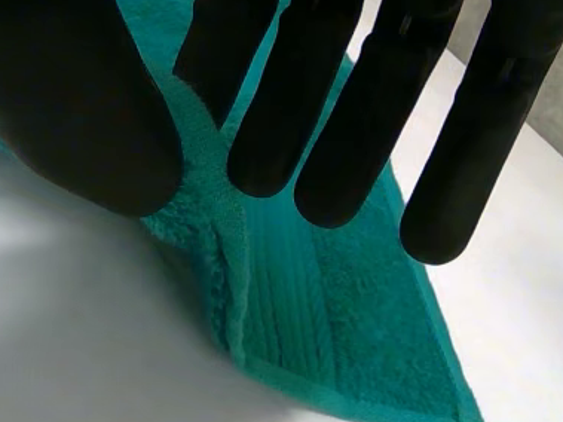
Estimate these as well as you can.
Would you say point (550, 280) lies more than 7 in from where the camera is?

Yes.

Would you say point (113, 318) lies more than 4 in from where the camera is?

Yes.

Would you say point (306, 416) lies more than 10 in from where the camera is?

No.

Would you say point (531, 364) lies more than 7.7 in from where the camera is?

Yes.

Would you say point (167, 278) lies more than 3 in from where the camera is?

Yes.

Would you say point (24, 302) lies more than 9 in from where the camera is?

No.

